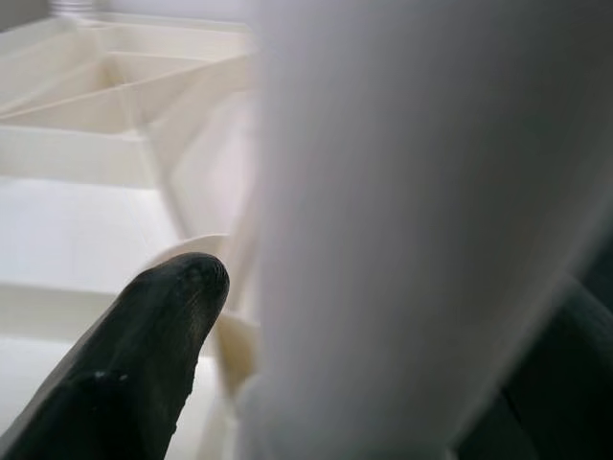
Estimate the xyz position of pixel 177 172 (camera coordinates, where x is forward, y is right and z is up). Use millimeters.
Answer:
(265, -88, 35)

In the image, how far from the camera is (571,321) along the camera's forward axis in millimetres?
64

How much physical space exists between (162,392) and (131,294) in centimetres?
1.8

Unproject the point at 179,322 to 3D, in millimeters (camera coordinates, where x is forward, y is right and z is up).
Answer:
(70, -23, -18)

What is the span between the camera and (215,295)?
87 millimetres

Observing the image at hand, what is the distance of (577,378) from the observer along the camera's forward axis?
61mm

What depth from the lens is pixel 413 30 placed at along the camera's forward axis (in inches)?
1.59

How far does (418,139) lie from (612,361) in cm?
5.0

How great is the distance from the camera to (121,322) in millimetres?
61

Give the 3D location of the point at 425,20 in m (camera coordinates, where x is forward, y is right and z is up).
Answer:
(0.040, 0.012, 0.021)

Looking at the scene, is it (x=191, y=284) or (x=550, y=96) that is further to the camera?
(x=191, y=284)

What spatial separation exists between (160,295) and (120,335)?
0.011 metres

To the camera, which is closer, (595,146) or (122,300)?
(595,146)

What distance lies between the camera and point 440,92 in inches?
1.68

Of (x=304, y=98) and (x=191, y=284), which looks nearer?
(x=304, y=98)

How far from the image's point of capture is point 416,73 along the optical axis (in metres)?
0.042

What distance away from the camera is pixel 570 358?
0.063 m

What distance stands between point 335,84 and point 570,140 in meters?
0.028

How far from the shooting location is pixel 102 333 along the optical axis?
0.059m

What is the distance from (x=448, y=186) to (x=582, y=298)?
39mm

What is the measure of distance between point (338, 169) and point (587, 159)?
0.097 feet
